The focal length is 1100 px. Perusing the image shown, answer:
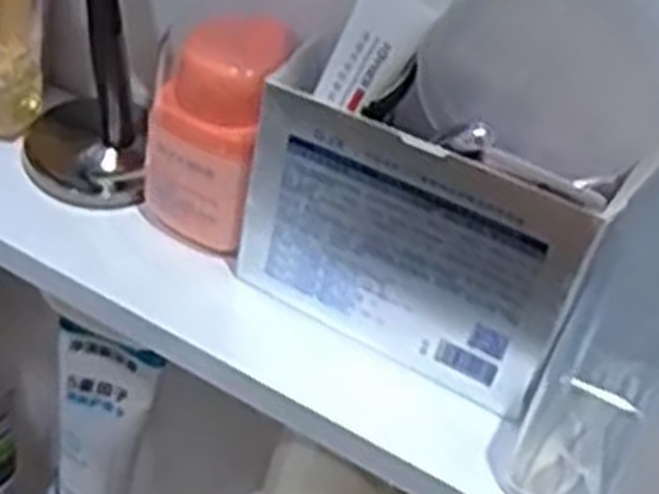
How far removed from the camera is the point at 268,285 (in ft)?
1.446

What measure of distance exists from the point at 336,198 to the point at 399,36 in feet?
0.205

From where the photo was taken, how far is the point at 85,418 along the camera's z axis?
1.740 ft

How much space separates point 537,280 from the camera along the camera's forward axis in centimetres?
38.0

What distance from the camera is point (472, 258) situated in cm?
38.7

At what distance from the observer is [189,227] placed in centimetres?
45.0

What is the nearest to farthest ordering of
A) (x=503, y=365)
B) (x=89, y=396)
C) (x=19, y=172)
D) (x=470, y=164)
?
(x=470, y=164) < (x=503, y=365) < (x=19, y=172) < (x=89, y=396)

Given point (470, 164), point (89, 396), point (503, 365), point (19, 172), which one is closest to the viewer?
point (470, 164)

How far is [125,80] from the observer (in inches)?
17.99

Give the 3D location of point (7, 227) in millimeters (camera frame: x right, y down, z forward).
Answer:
(-136, -8, 454)

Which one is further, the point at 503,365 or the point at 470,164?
the point at 503,365

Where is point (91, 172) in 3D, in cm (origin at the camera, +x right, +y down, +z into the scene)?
(-10.4, -3.2, 47.4)

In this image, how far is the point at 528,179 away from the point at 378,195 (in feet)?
0.176

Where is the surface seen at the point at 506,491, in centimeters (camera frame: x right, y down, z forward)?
(5.8, 8.2, 40.3)

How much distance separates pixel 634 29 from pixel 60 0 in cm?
24.5

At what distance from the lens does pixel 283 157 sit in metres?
0.398

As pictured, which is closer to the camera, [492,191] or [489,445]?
[492,191]

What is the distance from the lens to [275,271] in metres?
0.435

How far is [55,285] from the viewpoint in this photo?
1.478 ft

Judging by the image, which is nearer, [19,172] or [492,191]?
[492,191]

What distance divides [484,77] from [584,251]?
0.252 ft

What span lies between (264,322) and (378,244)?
0.062m
